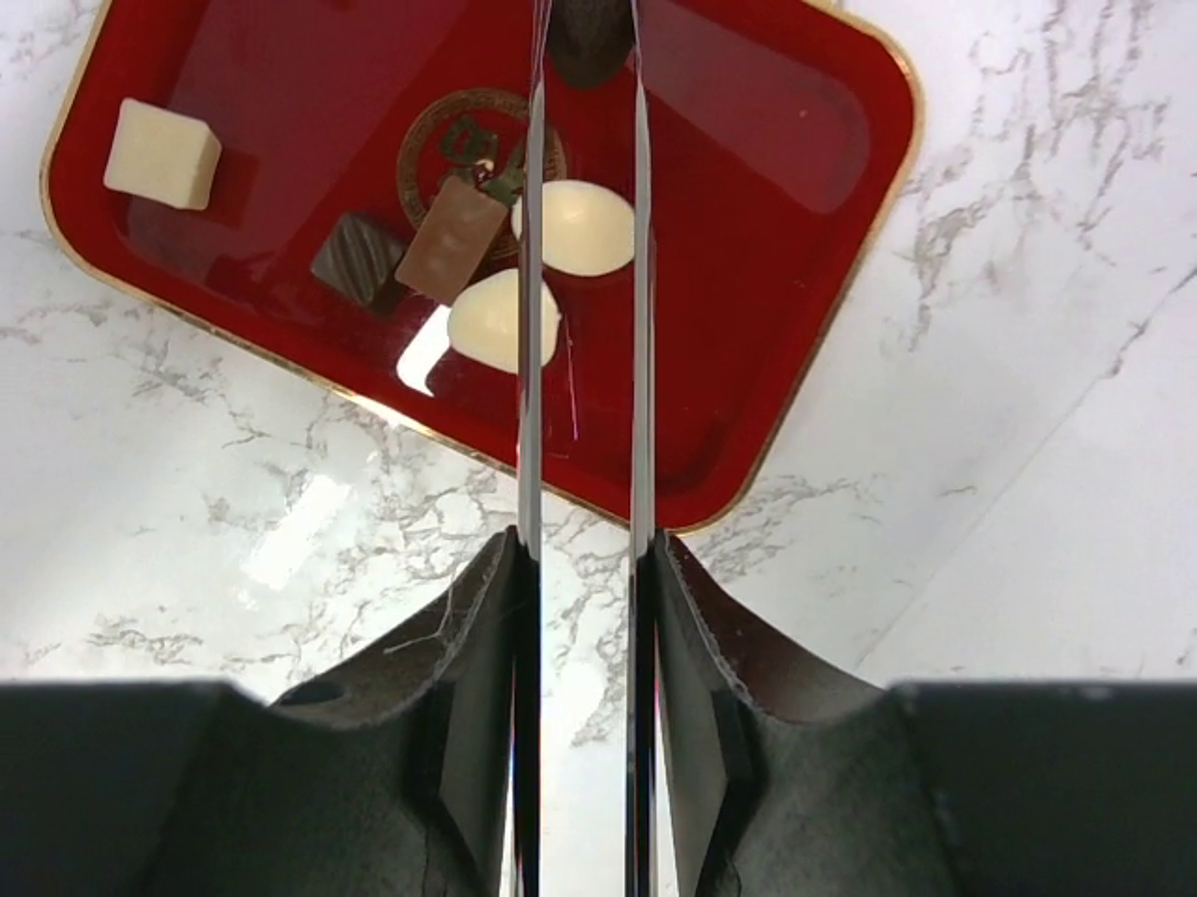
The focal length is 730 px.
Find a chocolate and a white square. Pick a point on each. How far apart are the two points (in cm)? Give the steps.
Chocolate: pixel (462, 223), depth ≈ 22.3 cm
White square: pixel (163, 157), depth ≈ 22.2 cm
Difference across the image ≈ 9.4 cm
Depth difference = 22.3 - 22.2 = 0.1 cm
Total distance = √(difference across the image² + depth difference²) = √(9.4² + 0.1²) = 9.4 cm
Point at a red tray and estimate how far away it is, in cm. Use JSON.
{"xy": [782, 107], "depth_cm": 23.5}
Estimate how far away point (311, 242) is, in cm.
24.1
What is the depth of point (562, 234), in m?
0.222
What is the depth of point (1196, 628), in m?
0.249
